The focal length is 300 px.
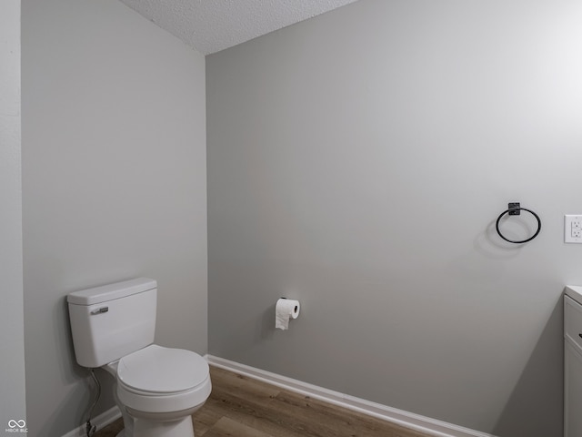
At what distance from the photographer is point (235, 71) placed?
2174mm

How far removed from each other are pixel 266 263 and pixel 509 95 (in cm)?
167

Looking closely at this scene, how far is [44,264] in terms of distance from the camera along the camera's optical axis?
1.43 meters

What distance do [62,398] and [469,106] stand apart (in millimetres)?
2541

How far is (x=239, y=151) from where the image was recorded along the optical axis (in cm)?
218

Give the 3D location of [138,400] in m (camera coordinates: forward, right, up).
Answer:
(1.27, -0.65, -0.78)

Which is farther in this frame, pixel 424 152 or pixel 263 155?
pixel 263 155

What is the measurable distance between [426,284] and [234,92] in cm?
183

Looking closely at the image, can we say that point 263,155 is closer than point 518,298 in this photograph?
No

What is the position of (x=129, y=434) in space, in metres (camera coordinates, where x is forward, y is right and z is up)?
(1.49, -0.81, -1.09)

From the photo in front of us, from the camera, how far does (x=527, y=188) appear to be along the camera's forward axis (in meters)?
1.41

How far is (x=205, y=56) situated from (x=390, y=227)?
1.91m

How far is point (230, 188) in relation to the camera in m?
2.23

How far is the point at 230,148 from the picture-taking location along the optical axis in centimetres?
222

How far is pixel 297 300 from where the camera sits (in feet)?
6.46

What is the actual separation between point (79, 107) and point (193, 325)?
63.2 inches

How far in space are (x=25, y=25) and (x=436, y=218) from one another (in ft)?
7.22

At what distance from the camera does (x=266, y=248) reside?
6.84ft

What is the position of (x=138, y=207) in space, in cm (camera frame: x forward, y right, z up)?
(186, -96, 7)

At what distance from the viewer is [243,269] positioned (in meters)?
2.19
